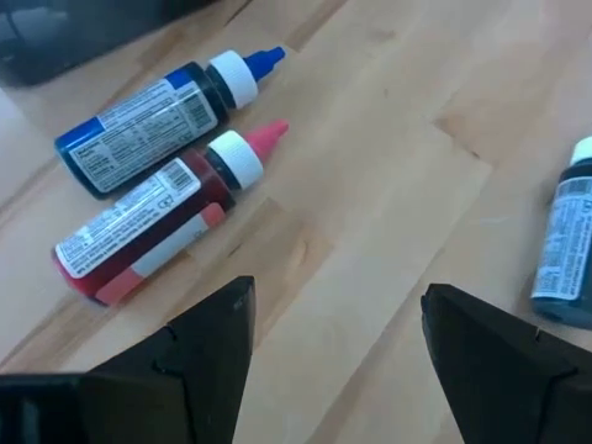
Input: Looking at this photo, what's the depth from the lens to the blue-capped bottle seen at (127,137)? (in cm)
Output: 17.8 centimetres.
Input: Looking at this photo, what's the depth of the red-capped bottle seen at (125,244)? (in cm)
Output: 16.5 centimetres.
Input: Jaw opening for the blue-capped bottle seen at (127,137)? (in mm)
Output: 31 millimetres.
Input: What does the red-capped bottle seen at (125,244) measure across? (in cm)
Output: 3.4 centimetres.
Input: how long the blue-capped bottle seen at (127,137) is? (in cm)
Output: 12.0 centimetres.
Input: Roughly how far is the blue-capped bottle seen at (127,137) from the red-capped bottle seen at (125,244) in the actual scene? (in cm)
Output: 5.0 centimetres.
